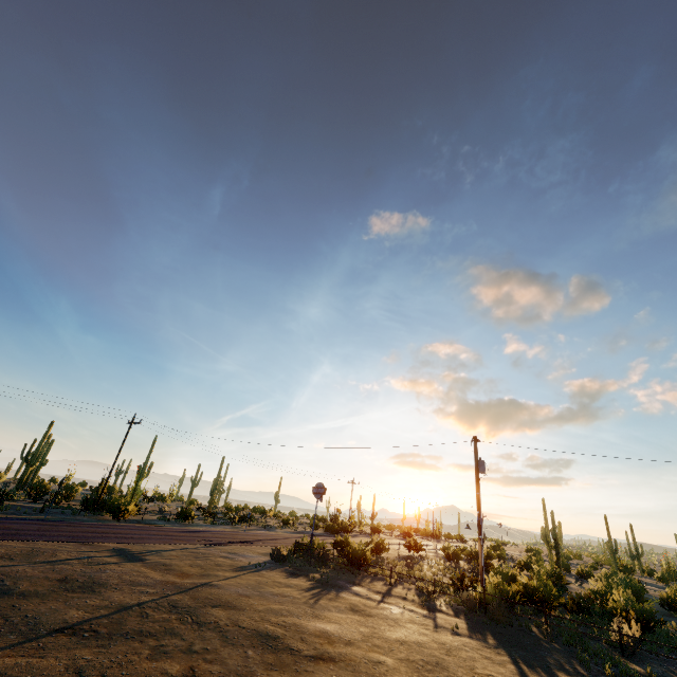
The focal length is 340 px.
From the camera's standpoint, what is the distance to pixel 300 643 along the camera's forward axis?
352 inches

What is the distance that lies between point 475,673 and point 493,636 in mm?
4751

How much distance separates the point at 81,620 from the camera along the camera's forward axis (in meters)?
8.34

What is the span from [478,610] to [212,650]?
13506 mm

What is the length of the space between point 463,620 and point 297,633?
8.48 m

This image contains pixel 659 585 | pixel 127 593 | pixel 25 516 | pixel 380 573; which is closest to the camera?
pixel 127 593

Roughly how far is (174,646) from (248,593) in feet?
17.0

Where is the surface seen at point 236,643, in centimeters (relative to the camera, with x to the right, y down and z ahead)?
(-254, 758, 841)

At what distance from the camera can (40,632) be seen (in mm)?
7570

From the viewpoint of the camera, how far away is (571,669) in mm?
10562

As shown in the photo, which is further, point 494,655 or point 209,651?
point 494,655

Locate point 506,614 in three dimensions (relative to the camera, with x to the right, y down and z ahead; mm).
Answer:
(7348, 12077, 14836)

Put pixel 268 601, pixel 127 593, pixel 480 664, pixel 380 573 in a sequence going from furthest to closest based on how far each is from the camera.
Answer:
pixel 380 573 → pixel 268 601 → pixel 127 593 → pixel 480 664

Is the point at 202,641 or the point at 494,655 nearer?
the point at 202,641

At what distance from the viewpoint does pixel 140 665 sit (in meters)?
6.81

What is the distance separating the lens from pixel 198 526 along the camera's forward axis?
106 feet

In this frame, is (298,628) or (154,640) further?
(298,628)

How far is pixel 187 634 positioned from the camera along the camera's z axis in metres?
8.52

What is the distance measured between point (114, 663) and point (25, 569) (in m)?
7.38

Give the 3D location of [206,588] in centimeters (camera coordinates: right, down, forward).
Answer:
(-476, 904, 1223)

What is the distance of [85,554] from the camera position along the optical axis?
14148mm

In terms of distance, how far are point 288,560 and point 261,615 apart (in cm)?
1079

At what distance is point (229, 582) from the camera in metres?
13.4
